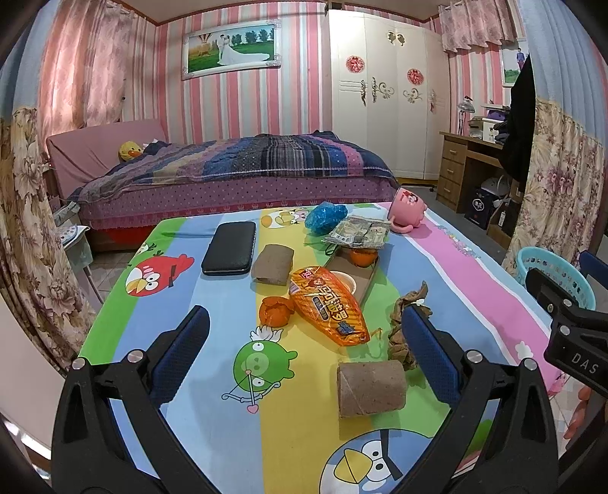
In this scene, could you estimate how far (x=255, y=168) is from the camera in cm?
113.4

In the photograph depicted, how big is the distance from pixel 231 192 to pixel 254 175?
0.15 m

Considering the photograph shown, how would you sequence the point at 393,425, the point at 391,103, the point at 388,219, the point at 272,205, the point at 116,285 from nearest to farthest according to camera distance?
the point at 393,425, the point at 116,285, the point at 388,219, the point at 272,205, the point at 391,103

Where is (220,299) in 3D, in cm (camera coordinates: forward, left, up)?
(30.2, 11.4, -7.8)

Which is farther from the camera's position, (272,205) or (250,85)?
(250,85)

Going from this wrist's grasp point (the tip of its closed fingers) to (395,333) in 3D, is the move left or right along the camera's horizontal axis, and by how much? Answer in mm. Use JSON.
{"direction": "right", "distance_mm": 95}

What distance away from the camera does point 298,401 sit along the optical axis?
18.1cm

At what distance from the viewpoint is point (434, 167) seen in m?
2.56

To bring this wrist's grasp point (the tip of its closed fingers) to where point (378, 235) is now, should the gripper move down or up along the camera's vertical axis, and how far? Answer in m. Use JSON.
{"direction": "up", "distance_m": 0.046}

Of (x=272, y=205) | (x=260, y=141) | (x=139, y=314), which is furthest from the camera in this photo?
(x=260, y=141)

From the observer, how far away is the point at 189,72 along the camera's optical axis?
7.317ft

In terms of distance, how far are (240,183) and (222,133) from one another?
82.41 inches

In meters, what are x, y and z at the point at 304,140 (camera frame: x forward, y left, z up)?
(1.745, -0.005, 0.805)

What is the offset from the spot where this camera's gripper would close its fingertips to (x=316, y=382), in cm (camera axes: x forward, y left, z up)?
(6.7, -1.2, -10.1)

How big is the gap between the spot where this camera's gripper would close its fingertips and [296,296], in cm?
14.9

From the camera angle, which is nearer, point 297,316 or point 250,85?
point 297,316

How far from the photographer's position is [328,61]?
2195 millimetres

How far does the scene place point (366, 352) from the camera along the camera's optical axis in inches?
8.92

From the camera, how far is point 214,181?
1119mm

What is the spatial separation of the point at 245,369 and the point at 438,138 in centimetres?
312.6

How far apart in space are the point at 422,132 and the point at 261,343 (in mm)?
2942

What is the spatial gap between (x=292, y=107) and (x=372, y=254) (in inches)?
115.00

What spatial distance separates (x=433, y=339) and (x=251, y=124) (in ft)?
10.38

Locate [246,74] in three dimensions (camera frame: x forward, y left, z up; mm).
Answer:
(2383, 730, 2143)

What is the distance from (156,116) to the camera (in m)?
2.44

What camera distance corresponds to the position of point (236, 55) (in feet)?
7.28

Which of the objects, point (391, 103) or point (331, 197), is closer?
point (331, 197)
